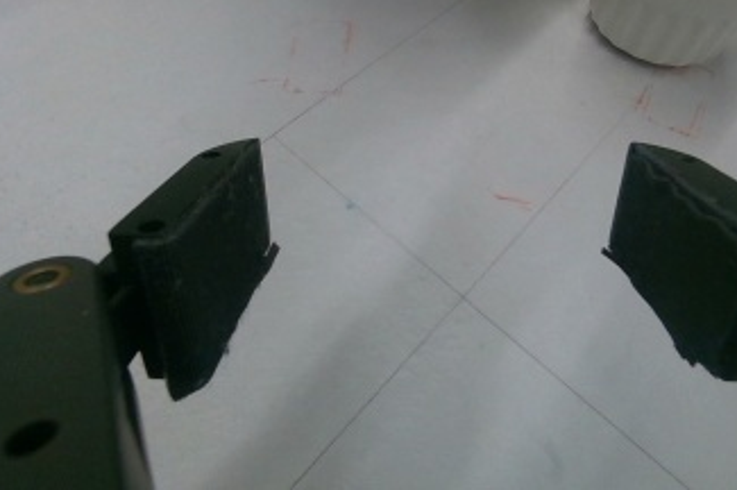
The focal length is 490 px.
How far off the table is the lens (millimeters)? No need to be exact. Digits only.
147
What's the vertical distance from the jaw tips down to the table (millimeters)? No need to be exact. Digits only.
56
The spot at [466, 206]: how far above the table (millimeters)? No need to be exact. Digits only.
0
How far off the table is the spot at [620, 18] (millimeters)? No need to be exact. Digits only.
17
